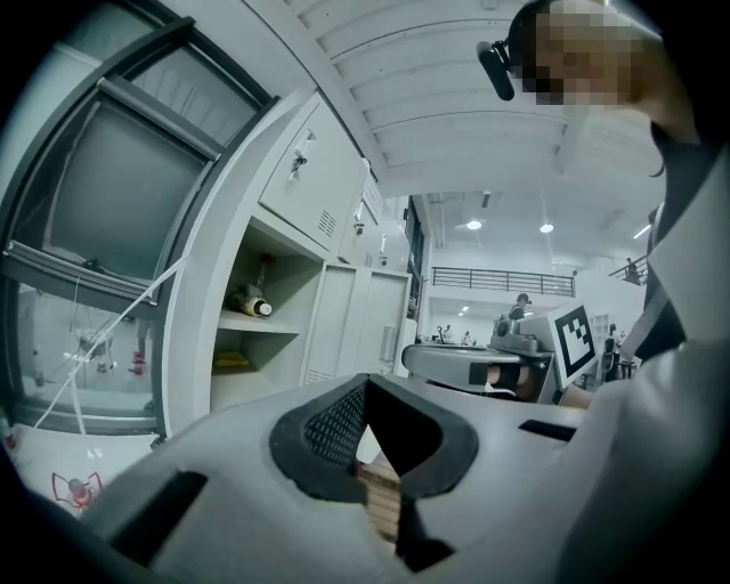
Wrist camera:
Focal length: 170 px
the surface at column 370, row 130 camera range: 1.28 m
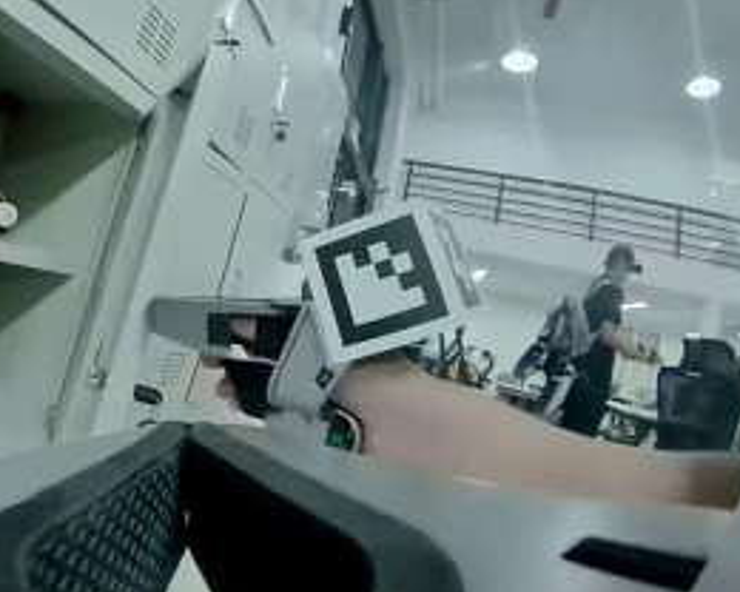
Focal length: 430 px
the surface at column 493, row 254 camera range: 6.63 m
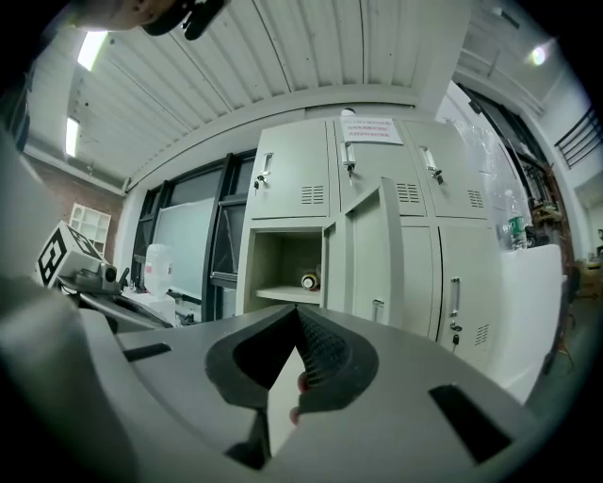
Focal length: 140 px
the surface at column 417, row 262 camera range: 0.31 m
